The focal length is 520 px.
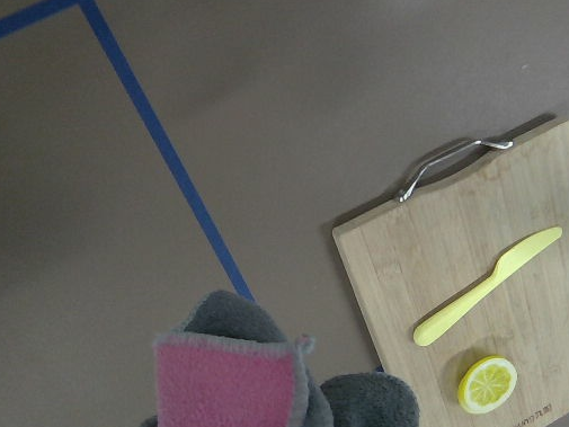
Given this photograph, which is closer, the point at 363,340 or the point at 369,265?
the point at 369,265

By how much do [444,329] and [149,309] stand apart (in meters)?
0.260

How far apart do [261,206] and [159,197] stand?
0.259 ft

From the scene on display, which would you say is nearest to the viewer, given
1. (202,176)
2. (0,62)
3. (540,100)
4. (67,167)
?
(0,62)

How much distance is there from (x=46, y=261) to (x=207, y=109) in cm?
15.8

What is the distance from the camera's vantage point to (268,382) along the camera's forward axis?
14.1 centimetres

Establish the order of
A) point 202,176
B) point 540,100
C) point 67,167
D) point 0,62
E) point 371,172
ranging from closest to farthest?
point 0,62
point 67,167
point 202,176
point 371,172
point 540,100

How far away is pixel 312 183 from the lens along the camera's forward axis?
0.418 metres

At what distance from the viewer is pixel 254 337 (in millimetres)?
155

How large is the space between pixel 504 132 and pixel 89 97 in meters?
0.340

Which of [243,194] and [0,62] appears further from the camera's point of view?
[243,194]

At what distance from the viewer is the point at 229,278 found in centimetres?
42.0

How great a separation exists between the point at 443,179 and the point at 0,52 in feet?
1.129

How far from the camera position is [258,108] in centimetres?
38.7

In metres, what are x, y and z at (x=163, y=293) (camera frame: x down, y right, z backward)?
(0.062, -0.094, -0.407)

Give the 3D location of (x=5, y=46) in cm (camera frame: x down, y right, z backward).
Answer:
(-10.5, -17.5, -32.6)

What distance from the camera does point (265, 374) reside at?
0.462 ft

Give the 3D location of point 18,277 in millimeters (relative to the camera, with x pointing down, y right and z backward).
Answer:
(46, -189, -370)

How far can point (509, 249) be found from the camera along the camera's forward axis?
1.573 feet

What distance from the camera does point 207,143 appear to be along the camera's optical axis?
1.256 ft

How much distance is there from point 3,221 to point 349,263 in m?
0.260

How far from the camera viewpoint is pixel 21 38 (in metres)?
0.327

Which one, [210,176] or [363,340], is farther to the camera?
[363,340]
